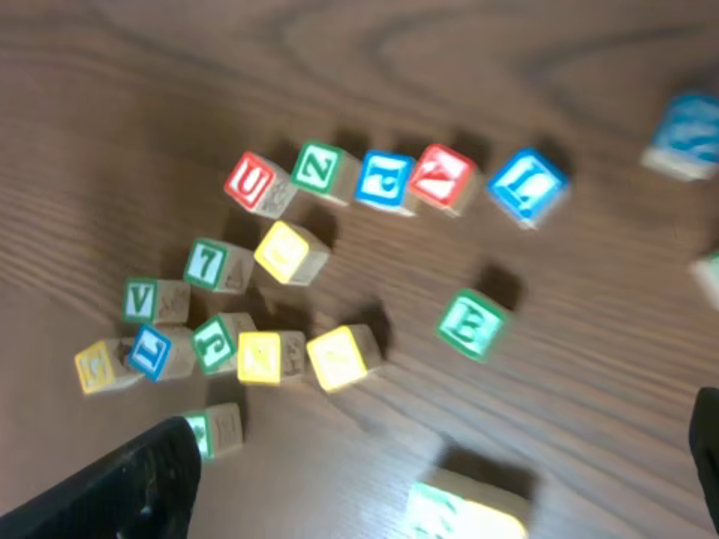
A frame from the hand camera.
Prompt: If the robot visits the block seen at (704,122) first and then the blue-lettered cube seen at (528,187), which way does it travel between them, left or right? Answer in JSON.
Response: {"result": "left"}

Prompt: To get the blue-lettered cube seen at (528,187) out of the picture by the shortest sideways route, do I slide it right or left? Answer in JSON.
Response: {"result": "right"}

Prompt: Which direction, right or left from the camera's perspective, does the block seen at (704,122) travel if someone pushes it directly away from the yellow cube seen at (345,351)? Answer in JSON.
Response: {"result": "right"}

Prompt: Using the usual image convention with the origin at the top-left corner, which has a greater row index: the yellow cube seen at (345,351) or the blue-lettered cube seen at (528,187)? Answer in JSON.
Response: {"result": "the yellow cube"}

Prompt: Reading the image from its top edge downward, does the block seen at (704,122) come after the yellow cube seen at (345,351)? Answer in JSON.
Response: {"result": "no"}

